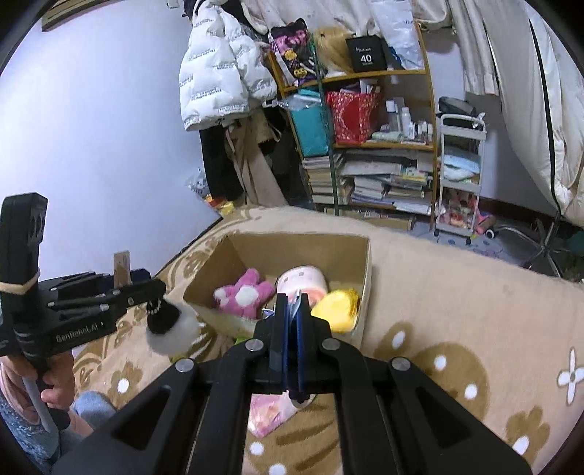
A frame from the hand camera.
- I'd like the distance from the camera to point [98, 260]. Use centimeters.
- 91.5 cm
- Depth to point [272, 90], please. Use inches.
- 34.0 in
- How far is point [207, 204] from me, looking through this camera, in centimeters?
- 137.6 cm
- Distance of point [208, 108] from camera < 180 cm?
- Yes
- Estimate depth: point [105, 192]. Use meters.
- 0.876 m
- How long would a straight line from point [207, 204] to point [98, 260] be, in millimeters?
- 794 mm
